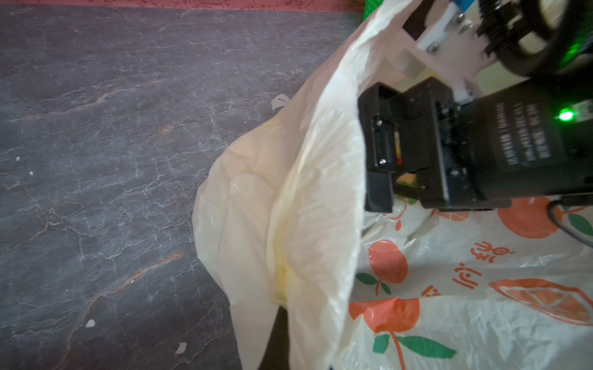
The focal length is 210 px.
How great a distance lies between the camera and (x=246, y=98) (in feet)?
1.13

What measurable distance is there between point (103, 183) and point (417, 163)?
0.31 m

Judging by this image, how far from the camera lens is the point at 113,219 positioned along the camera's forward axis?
22.2 centimetres

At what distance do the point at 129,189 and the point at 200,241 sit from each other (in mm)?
111

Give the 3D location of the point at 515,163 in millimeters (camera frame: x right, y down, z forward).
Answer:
(101, -9, 95)

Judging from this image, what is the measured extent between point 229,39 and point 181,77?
0.14 metres

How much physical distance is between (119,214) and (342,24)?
594 millimetres

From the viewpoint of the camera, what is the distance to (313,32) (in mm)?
488

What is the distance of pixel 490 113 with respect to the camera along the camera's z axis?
0.10 m

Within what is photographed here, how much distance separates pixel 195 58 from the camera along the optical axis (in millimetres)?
378

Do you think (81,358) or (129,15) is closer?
(81,358)

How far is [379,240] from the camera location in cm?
24.9

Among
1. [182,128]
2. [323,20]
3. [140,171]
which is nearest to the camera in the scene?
[140,171]

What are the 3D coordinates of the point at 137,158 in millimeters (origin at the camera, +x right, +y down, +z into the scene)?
(-197, -30, 261)

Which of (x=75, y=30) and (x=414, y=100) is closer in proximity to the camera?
(x=414, y=100)

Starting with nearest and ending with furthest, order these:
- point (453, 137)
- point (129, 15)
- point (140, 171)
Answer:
point (453, 137), point (140, 171), point (129, 15)

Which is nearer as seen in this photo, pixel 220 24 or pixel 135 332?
pixel 135 332

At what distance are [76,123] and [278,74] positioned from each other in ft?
1.00

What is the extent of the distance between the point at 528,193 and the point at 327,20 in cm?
58.1

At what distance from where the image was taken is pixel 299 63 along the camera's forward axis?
41.6 cm

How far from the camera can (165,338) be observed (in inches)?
7.04

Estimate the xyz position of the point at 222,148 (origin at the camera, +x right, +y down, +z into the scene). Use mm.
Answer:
(-99, -45, 286)

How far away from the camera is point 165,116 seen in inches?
11.85
